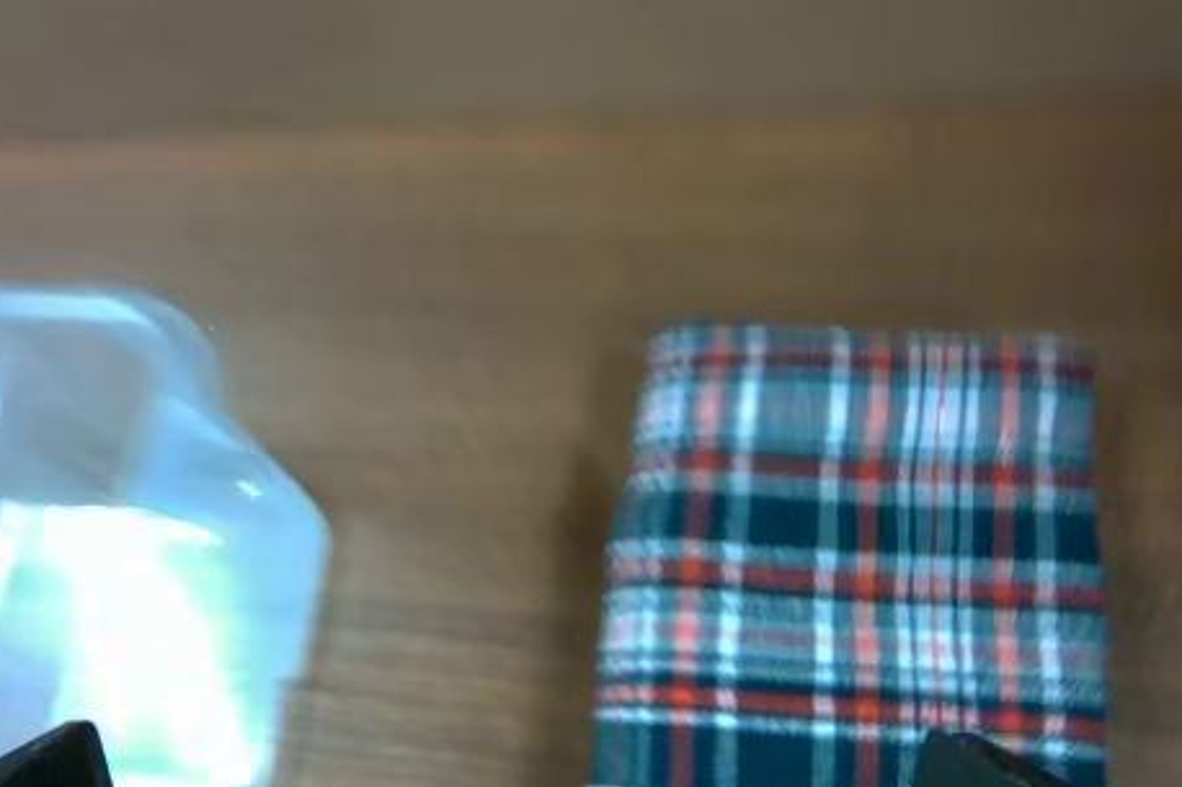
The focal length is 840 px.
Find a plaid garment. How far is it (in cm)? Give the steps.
Location: (852, 605)
Opposite edges: (605, 625), (1100, 625)
Size in pixels = 1100 - 605 = 495 px
True size ~ 14.7 cm
Depth = focal length * true size / size in pixels = 840 * 14.7 / 495 = 24.9 cm
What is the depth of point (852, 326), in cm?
32.8
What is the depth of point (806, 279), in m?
0.337
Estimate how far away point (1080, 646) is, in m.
0.245
